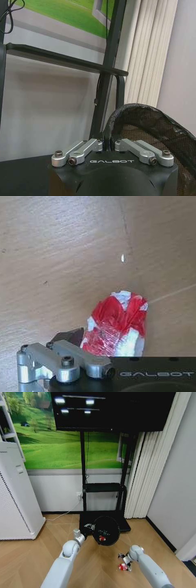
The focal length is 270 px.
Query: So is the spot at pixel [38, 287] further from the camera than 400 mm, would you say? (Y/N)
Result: N
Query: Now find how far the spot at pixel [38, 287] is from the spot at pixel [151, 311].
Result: 112 mm
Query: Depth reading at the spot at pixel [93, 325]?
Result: 240 mm
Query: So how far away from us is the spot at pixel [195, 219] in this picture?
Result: 259 mm
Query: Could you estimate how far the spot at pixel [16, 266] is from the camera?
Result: 255 mm
